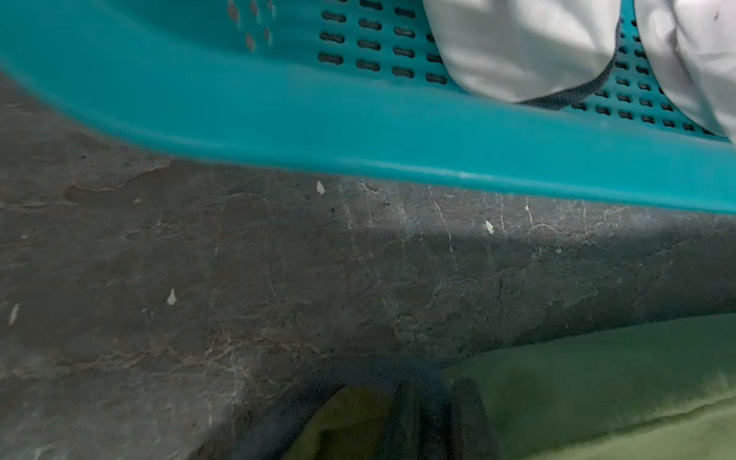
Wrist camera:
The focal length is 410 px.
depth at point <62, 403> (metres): 0.138
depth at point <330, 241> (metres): 0.156
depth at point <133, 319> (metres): 0.143
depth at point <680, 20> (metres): 0.173
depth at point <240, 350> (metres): 0.147
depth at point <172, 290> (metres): 0.146
